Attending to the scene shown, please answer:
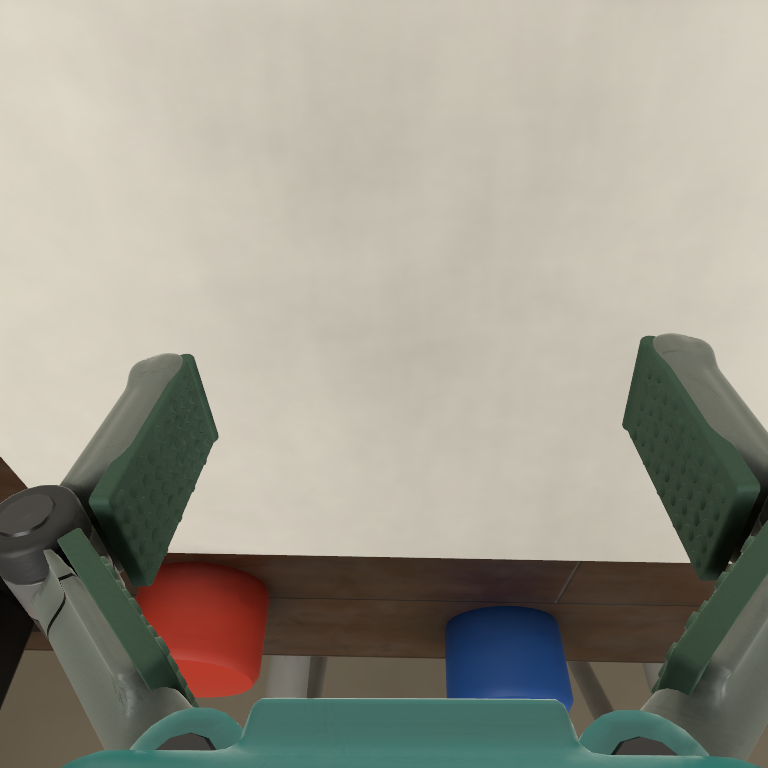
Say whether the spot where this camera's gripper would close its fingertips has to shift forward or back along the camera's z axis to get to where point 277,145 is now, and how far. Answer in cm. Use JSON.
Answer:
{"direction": "forward", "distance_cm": 4.5}

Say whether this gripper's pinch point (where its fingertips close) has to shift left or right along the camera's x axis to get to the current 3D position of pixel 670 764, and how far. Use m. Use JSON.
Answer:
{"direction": "right", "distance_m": 0.018}

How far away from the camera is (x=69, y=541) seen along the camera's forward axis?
0.091 meters

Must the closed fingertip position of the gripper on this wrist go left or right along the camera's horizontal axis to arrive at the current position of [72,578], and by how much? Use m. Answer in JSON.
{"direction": "left", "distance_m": 0.052}

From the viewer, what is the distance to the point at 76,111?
17.4cm

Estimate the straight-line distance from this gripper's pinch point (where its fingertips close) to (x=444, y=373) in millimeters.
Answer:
125

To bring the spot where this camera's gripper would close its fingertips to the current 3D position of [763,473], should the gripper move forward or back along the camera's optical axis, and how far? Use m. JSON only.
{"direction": "back", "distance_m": 0.042}

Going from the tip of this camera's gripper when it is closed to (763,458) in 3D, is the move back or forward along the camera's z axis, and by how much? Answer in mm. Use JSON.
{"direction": "back", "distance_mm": 42}

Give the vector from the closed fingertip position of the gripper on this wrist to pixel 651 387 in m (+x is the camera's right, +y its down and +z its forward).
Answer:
(0.047, 0.000, -0.017)

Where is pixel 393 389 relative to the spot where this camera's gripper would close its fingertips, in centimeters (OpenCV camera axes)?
(-0.2, 0.2, 13.2)

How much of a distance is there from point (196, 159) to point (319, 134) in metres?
0.040

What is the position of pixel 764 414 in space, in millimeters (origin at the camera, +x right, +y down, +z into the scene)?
(178, 14, 278)

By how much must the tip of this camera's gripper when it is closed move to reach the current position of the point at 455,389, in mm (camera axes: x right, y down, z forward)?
(26, 2, 132)

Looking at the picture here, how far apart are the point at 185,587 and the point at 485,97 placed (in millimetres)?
371

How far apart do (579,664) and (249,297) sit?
1172 millimetres

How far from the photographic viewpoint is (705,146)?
0.587 feet

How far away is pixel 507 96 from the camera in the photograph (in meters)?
0.169

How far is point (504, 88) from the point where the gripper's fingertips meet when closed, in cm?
9.3

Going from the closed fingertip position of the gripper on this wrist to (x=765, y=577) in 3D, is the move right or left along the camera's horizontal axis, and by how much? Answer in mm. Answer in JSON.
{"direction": "right", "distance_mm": 43}

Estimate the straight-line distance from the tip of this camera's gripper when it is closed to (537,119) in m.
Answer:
0.094
